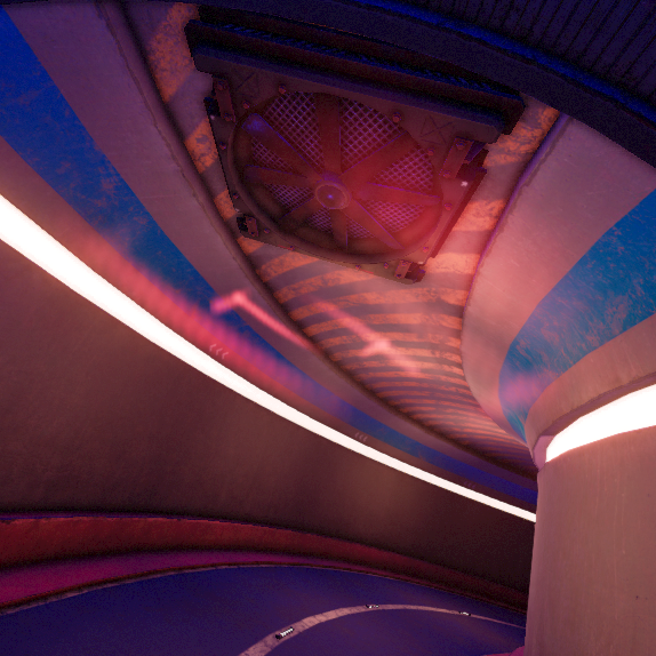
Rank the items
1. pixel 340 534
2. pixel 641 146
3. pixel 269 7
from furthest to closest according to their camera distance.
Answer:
1. pixel 340 534
2. pixel 269 7
3. pixel 641 146

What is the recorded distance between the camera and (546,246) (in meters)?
7.63

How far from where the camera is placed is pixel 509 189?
7765 mm

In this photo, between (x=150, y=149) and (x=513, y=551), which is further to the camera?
(x=513, y=551)

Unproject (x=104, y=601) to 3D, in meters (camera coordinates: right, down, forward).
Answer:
(-6.43, 7.86, 10.23)

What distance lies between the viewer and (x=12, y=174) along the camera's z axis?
793cm

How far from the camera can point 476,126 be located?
6058mm

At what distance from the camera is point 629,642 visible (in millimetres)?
6081

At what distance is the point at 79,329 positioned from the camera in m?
11.2

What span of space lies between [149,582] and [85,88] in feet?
48.4

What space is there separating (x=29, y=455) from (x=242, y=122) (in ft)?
36.3

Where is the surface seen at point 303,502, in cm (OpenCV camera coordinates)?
(-176, 1212, 2537)

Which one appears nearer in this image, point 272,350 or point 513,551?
point 272,350

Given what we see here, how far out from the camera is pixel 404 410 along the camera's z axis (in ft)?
94.5

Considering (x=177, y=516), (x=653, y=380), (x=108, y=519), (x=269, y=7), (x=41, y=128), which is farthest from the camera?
(x=177, y=516)

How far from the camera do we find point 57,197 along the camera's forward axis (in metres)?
8.93

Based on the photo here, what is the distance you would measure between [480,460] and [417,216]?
31.2 m

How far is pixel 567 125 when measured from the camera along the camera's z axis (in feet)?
19.0

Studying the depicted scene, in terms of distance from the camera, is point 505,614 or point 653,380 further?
point 505,614

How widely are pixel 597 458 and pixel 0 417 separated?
14.7m

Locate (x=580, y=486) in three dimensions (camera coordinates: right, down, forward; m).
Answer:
(5.89, 3.71, 8.84)

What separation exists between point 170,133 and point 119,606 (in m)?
13.0

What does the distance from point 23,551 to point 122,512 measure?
4027 millimetres
